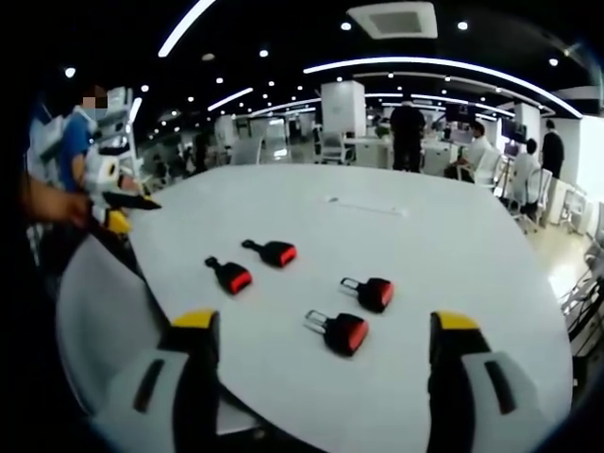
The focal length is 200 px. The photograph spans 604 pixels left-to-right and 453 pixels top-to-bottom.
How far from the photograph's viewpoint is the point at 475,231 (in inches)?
17.22

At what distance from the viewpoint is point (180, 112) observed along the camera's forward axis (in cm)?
420.6

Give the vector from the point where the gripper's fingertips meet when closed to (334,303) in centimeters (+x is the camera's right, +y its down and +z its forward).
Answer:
(3.2, 5.9, 17.6)

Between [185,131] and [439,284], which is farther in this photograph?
[185,131]

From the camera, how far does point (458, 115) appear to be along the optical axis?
7.901 feet

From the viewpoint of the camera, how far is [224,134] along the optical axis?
5.272 meters

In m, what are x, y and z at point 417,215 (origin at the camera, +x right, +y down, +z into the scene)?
(0.322, -0.038, 0.549)

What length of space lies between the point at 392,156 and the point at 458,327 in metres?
3.464

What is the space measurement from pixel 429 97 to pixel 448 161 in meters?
3.521

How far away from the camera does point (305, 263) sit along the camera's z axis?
39.8 centimetres

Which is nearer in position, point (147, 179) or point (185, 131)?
point (147, 179)

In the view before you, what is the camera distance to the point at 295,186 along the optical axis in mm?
902

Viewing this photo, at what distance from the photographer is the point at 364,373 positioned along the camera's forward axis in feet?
0.625

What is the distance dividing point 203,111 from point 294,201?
633.4cm

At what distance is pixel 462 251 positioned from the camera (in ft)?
1.216

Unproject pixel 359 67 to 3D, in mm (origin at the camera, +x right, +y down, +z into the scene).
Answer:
(1233, -4239, 3871)

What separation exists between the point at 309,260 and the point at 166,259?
399mm

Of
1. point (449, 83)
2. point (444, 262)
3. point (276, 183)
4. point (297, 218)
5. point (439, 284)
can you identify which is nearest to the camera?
point (439, 284)

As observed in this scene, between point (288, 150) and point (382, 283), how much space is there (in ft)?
19.526

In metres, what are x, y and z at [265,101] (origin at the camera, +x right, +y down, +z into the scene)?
(-1.552, -4.217, 5.527)

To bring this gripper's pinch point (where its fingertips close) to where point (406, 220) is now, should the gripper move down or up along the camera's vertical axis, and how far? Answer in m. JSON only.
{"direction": "up", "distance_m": 0.084}

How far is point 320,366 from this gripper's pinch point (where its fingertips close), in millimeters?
138

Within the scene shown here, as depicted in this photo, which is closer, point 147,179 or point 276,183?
point 276,183

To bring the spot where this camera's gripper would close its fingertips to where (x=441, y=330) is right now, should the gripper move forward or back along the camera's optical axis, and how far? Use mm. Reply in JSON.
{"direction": "back", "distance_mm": 48}

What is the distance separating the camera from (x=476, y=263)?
0.326m

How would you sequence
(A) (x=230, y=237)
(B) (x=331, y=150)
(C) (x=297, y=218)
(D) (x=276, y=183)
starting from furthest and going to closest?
(B) (x=331, y=150), (D) (x=276, y=183), (C) (x=297, y=218), (A) (x=230, y=237)

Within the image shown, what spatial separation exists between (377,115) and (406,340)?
6.439 metres
